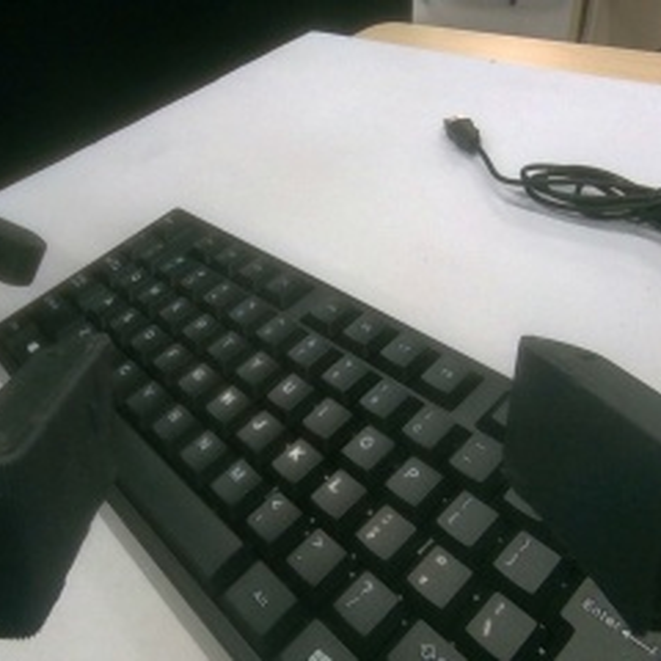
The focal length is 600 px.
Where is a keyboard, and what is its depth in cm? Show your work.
Pixel: (315, 502)
Endpoints: (193, 607), (495, 372)
Apparent span = √((495 - 193)² + (607 - 372)²) = 383 px
Physical span ≈ 12.7 cm
Distance from the camera = focal length × physical span / apparent span = 600 × 12.7 / 383 = 19.9 cm
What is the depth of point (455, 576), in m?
0.161
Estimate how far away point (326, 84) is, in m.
0.474
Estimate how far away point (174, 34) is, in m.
0.575
